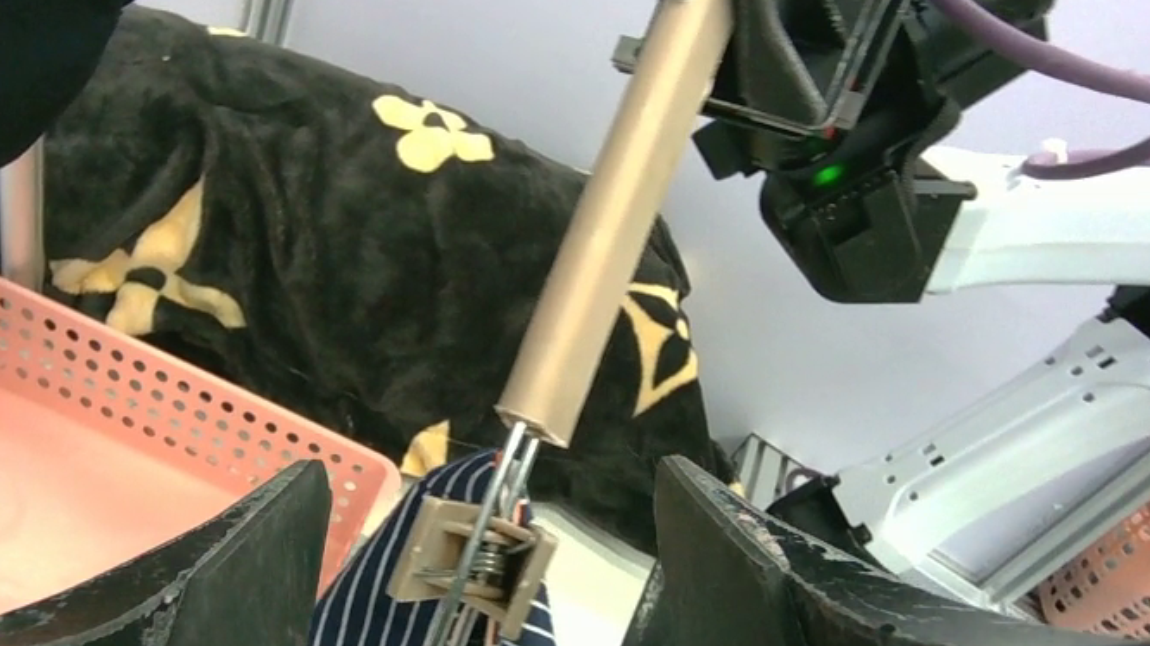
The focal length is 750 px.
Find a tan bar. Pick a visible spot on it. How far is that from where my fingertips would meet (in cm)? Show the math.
Where the fingertips would meet: pixel (490, 474), depth ≈ 14.9 cm
Tan bar: pixel (689, 31), depth ≈ 15.7 cm
Ahead = object depth - fingertip depth = 15.7 - 14.9 = 0.8 cm
Right of the fingertips ≈ 4.2 cm
Down from the fingertips ≈ -9.2 cm
Straight-line distance = √(ahead² + right² + down²) = √(0.8² + 4.2² + (-9.2)²) = 10.1 cm
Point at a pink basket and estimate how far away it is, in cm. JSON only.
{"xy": [33, 448], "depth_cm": 46.3}
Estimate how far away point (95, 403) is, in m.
0.481
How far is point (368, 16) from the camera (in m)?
0.840
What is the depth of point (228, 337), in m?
0.499
